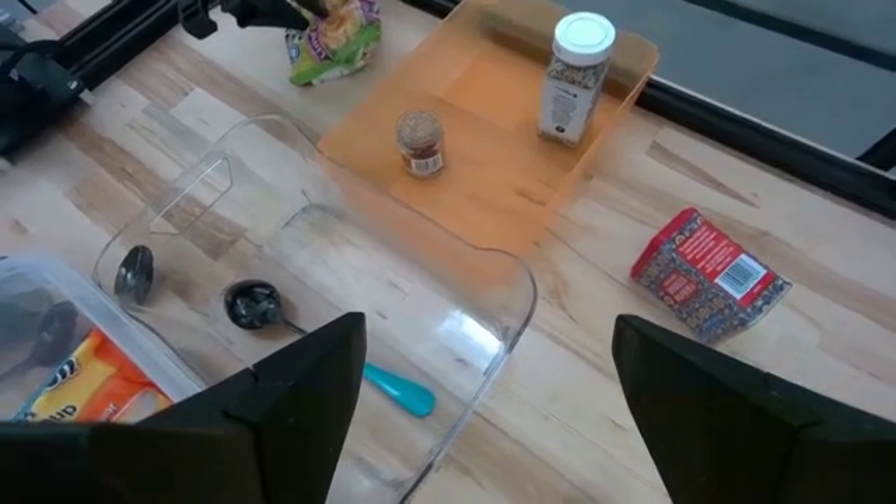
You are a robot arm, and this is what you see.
Distance of the white lid at pixel (583, 32) from the lens?

About 34.2 centimetres

the seasoning jar at pixel (417, 128) less than 20 centimetres from the end effector fingertips

No

Looking at the gripper, is the white lid at pixel (583, 32) off to its left or its right?

Right

Which direction along the image's vertical axis must the gripper shift to point at the white lid at pixel (583, 32)?

Up

